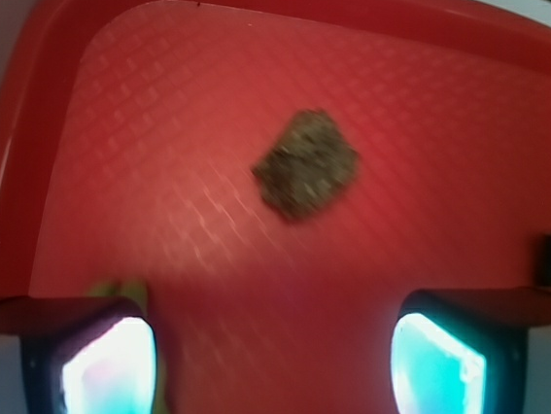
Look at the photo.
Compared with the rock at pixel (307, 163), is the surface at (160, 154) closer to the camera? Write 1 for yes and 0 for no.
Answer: 0
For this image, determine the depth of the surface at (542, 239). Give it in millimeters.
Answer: 125
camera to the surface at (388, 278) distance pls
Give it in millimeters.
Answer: 127
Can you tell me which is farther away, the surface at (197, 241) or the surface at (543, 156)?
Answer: surface at (543, 156)
